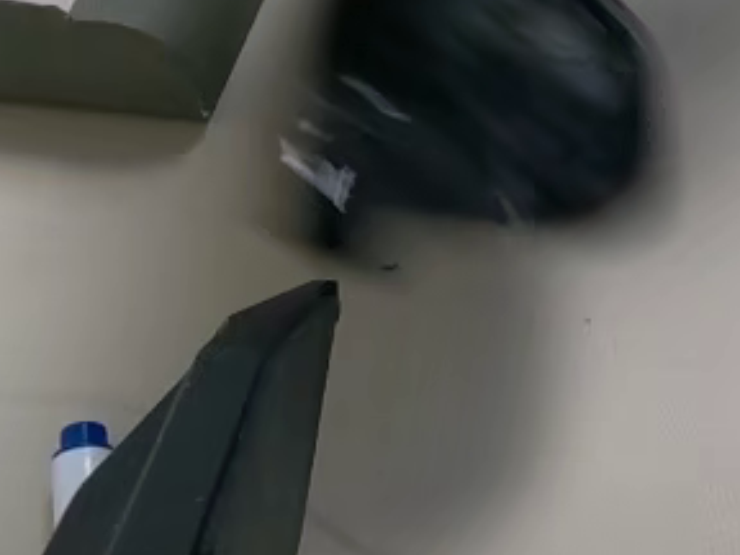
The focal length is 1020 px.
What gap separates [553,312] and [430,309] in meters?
0.022

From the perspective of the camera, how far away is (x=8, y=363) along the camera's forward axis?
0.622 ft

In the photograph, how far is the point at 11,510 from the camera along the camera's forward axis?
6.88 inches

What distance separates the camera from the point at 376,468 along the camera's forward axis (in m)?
0.167

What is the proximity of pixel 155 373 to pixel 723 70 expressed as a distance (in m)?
0.124

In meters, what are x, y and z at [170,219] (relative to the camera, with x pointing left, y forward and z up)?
(0.037, 0.201, 0.011)

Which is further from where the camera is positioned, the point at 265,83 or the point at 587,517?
the point at 265,83

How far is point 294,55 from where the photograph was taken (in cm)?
21.8

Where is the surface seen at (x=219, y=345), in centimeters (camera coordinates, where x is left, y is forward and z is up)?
(1.5, 10.8, -0.7)

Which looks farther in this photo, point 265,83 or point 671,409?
point 265,83

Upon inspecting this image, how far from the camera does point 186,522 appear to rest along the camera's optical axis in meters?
0.085

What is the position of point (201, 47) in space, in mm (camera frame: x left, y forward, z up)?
(31, 202, 44)

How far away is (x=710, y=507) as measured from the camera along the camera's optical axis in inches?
6.00

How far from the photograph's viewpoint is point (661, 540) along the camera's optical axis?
15.1 cm

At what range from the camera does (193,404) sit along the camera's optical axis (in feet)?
0.323

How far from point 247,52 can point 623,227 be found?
90 mm

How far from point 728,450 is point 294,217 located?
0.297ft

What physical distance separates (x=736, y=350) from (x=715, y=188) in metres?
0.034

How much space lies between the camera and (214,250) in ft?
0.640

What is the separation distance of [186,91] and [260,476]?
12.1cm
